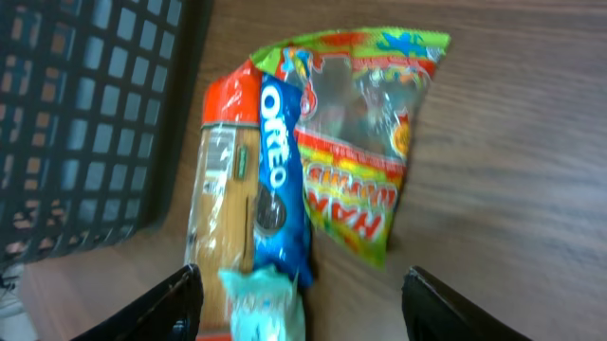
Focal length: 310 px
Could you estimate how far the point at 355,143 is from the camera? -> ~7.8 in.
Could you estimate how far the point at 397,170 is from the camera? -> ~8.3 in.
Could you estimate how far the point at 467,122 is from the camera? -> ~8.4 in.
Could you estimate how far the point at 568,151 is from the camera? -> ~7.1 in.
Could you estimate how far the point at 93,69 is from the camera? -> ~10.5 in.
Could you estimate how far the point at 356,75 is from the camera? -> ~8.3 in.
